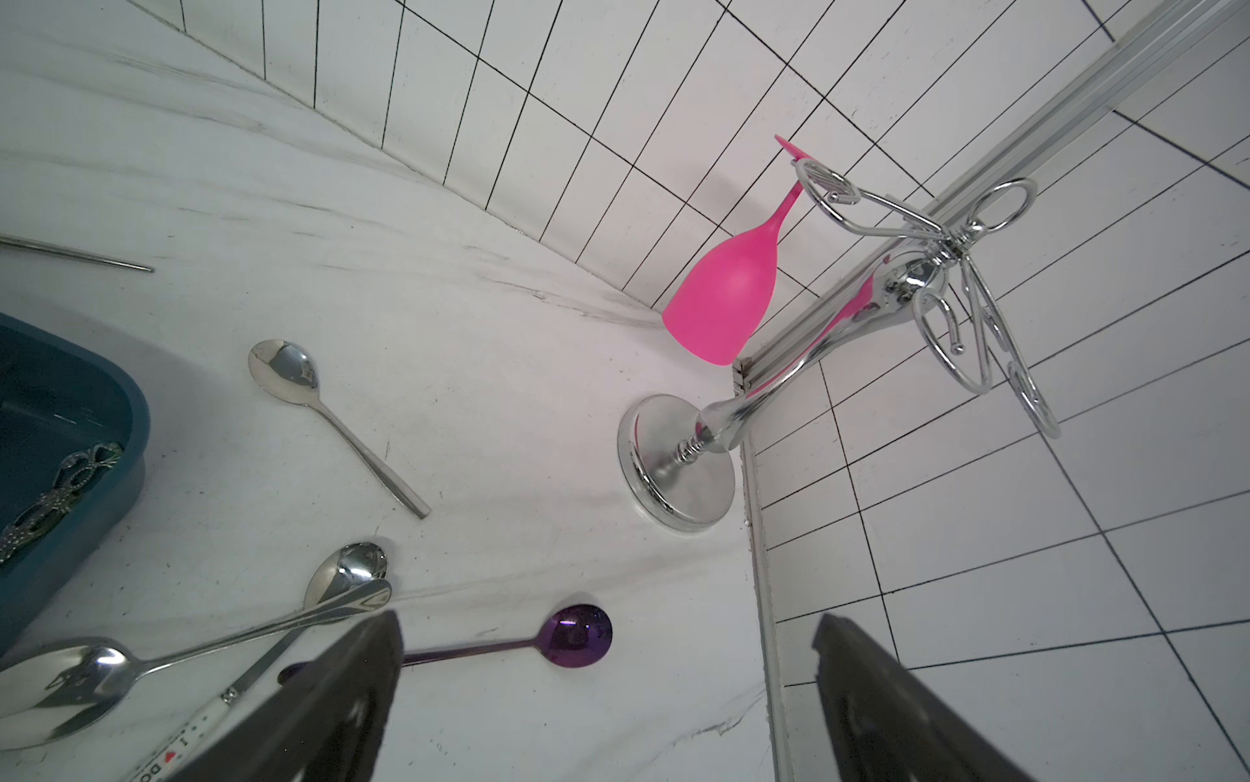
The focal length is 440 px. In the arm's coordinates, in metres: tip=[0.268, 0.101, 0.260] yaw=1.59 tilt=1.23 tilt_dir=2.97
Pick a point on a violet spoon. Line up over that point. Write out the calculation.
Violet spoon: pixel (579, 637)
Going straight down, the gripper lands at: (404, 738)
Error right in the image: about 0.100 m
Error up in the image: about 0.060 m
Image right, in the arm's axes = (cos(yaw), sin(yaw)) = (cos(1.59), sin(1.59)) = (-0.019, 1.000)
Image up, in the arm's axes = (-sin(yaw), cos(yaw)) = (-1.000, -0.019)
Move = error right * image right + error up * image up = 0.100 * (-0.019, 1.000) + 0.060 * (-1.000, -0.019) = (-0.062, 0.099) m
Target = tip + move = (0.268, 0.101) + (-0.062, 0.099) = (0.206, 0.200) m
Length of the move = sqrt((-0.062)^2 + 0.099^2) = 0.117 m
Lined up already (within 0.02 m)? 0.117 >= 0.02, so no
